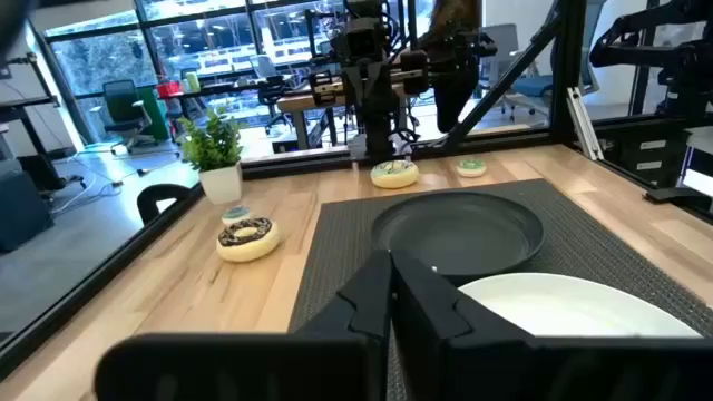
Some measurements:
1. I'd like to know the width of the white donut located at <394, 174>. Report lengths in meters.
0.081 m
2. What's the distance from my viewpoint to the white plate? Report lengths in meters.
0.305 m
3. Any idea how far the white donut located at <394, 174> is from the white plate located at <558, 305>? Report lengths in meters.
0.360 m
